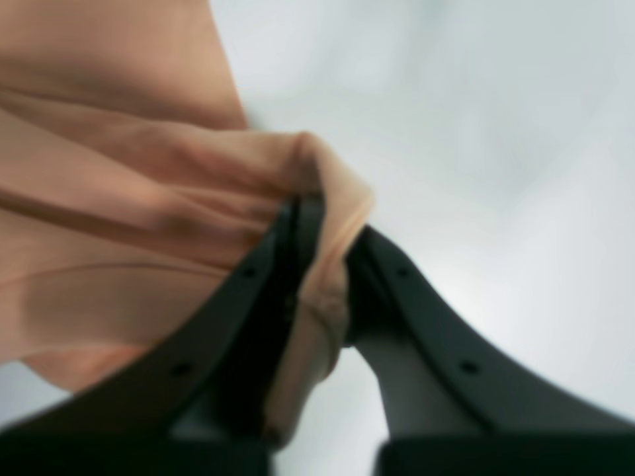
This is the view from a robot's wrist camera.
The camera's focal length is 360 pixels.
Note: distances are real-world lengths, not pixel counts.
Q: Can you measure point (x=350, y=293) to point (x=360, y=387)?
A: 10.4cm
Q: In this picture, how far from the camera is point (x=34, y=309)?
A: 13.9cm
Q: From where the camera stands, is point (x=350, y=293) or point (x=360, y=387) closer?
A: point (x=350, y=293)
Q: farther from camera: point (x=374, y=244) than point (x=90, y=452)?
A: yes
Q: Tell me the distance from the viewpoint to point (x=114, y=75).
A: 13.4cm
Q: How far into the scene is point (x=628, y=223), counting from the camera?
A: 18.2cm
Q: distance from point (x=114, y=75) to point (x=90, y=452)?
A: 13.5cm
